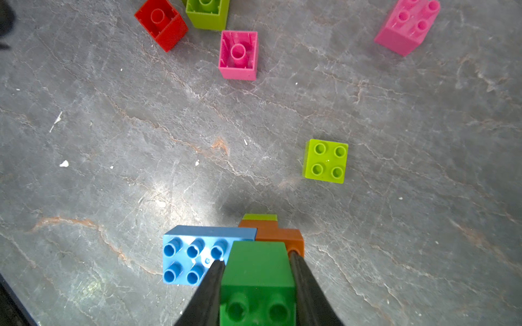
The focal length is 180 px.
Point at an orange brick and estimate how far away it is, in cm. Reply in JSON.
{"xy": [279, 234], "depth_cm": 12.8}
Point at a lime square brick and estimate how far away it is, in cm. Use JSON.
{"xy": [325, 160], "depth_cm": 15.3}
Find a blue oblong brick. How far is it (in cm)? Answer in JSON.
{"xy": [192, 254], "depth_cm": 12.1}
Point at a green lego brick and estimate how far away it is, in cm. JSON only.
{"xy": [257, 271], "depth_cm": 8.4}
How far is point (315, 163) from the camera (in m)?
0.152
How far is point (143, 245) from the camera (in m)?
0.188
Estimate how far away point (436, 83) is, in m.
0.165
